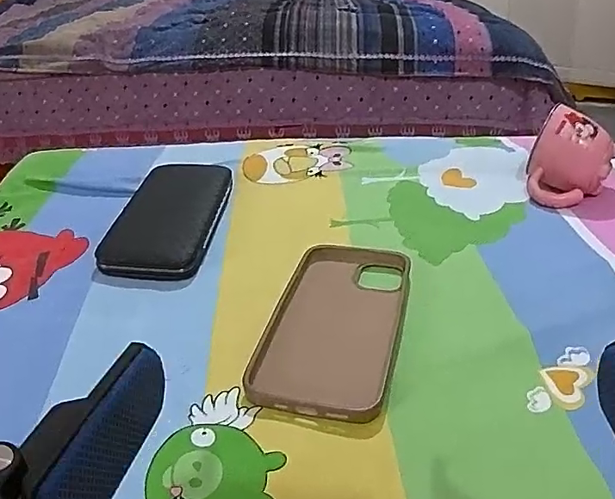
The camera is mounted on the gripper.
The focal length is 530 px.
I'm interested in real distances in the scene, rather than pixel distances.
As the crow flies, pixel (93, 21) to pixel (299, 133) is 0.72 meters.
As the crow flies, pixel (14, 172) to pixel (495, 299) is 0.51 meters.
As the crow flies, pixel (17, 201) to pixel (266, 352) is 0.33 meters.
In camera coordinates, pixel (299, 133) has a depth of 1.21 meters.
In terms of distance to the camera, between pixel (266, 352) and pixel (215, 137) the larger belongs to pixel (215, 137).
Pixel (495, 299) appears at a camera distance of 0.34 meters.
